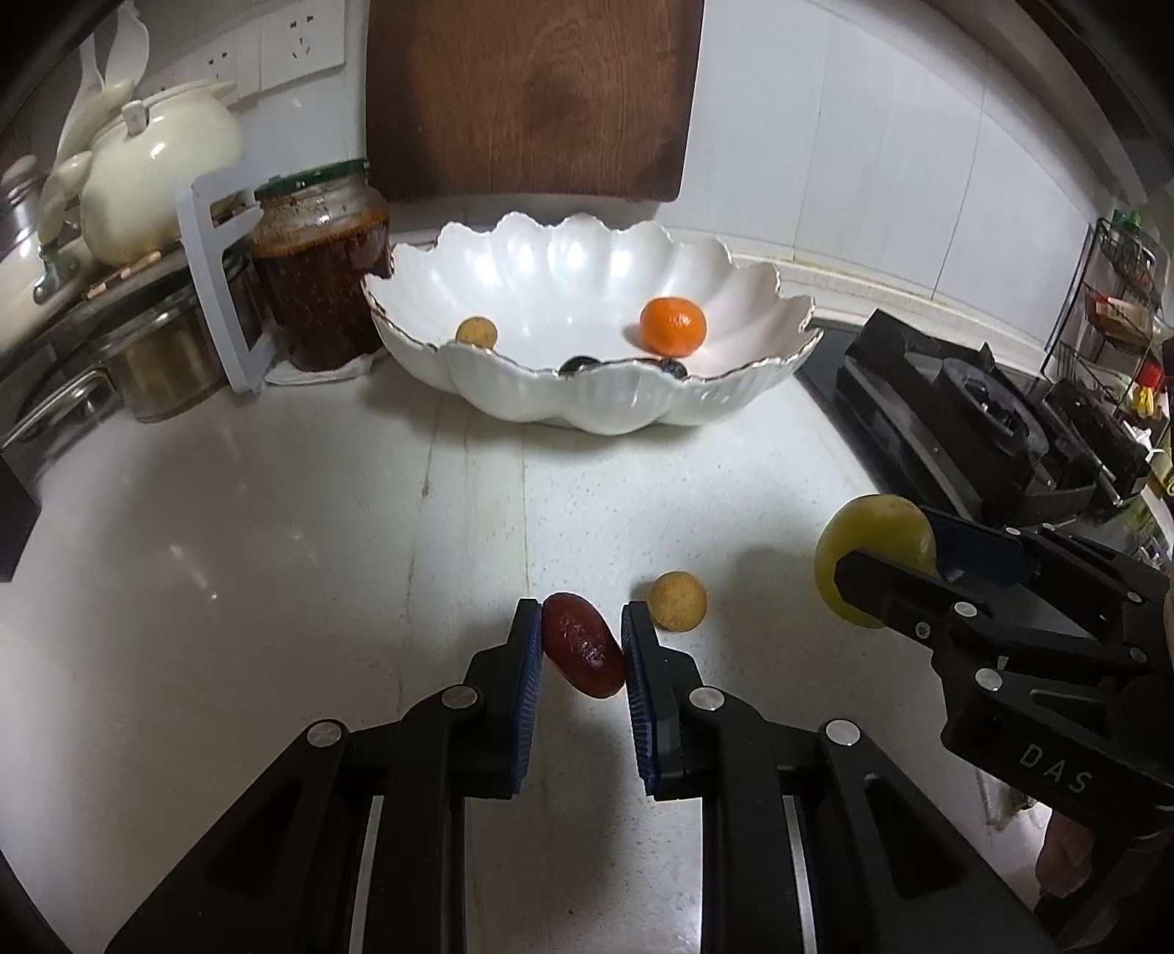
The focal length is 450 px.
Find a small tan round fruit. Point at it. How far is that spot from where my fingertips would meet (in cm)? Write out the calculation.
Where the fingertips would meet: at (580, 615), depth ≈ 13.1 cm
Small tan round fruit: at (677, 600), depth ≈ 15.8 cm
Forward = object depth − fingertip depth = 15.8 − 13.1 = 2.7 cm
Right of the fingertips ≈ 3.5 cm
Down from the fingertips ≈ 0.2 cm
Distance = √(forward² + right² + down²) = √(2.7² + 3.5² + 0.2²) = 4.4 cm
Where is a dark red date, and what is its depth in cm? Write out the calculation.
Pixel: (584, 655)
Opposite edges: (554, 666), (608, 626)
Apparent span = √((608 − 554)² + (666 − 626)²) = 67 px
Actual span ≈ 1.8 cm
Distance from the camera = focal length × actual span / apparent span = 450 × 1.8 / 67 = 12.1 cm
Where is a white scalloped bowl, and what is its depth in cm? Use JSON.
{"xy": [588, 412], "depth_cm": 19.0}
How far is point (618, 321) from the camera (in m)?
0.329
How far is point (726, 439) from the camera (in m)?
0.250
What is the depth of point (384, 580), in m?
0.175
